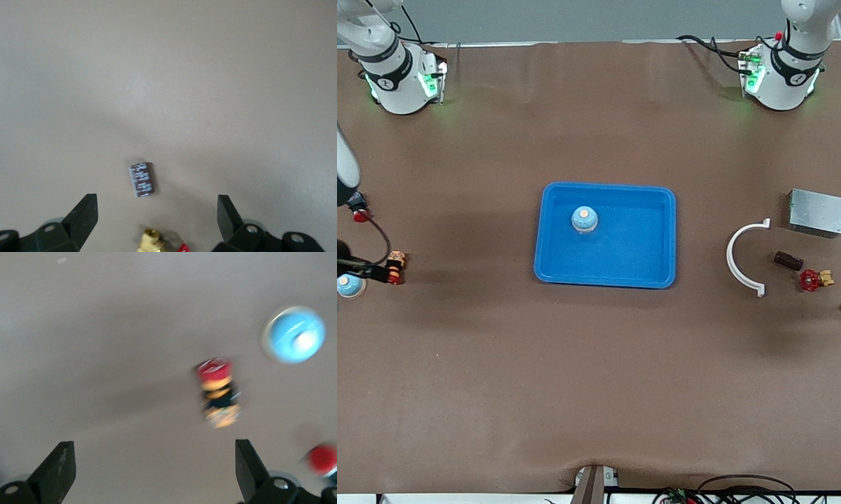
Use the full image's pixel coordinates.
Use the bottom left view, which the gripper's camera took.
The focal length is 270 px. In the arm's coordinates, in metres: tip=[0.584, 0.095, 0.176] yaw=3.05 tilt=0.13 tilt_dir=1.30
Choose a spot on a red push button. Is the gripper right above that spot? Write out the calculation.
Red push button: at (330, 461)
Where the gripper would land: (166, 358)
Gap right in the picture ≈ 0.208 m
Gap up in the picture ≈ -0.131 m
Picture right, in the arm's axes = (cos(yaw), sin(yaw)) = (cos(3.05), sin(3.05)) = (-0.996, 0.091)
Picture up, in the arm's axes = (-sin(yaw), cos(yaw)) = (-0.091, -0.996)
Move = gap right × picture right + gap up × picture up = 0.208 × (-0.996, 0.091) + (-0.131) × (-0.091, -0.996) = (-0.195, 0.149) m
Goal = tip + move = (0.584, 0.095) + (-0.195, 0.149) = (0.389, 0.244) m
Length of the move = √((-0.195)² + 0.149²) = 0.245 m
Lined up (within 0.02 m)? 0.245 ≥ 0.02, so no
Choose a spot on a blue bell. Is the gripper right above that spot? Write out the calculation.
Blue bell: at (293, 335)
Where the gripper would land: (166, 358)
Gap right in the picture ≈ 0.140 m
Gap up in the picture ≈ 0.035 m
Picture right, in the arm's axes = (cos(yaw), sin(yaw)) = (cos(3.05), sin(3.05)) = (-0.996, 0.091)
Picture up, in the arm's axes = (-sin(yaw), cos(yaw)) = (-0.091, -0.996)
Move = gap right × picture right + gap up × picture up = 0.140 × (-0.996, 0.091) + 0.035 × (-0.091, -0.996) = (-0.143, -0.022) m
Goal = tip + move = (0.584, 0.095) + (-0.143, -0.022) = (0.441, 0.073) m
Length of the move = √((-0.143)² + (-0.022)²) = 0.145 m
Lined up (within 0.02 m)? 0.145 ≥ 0.02, so no
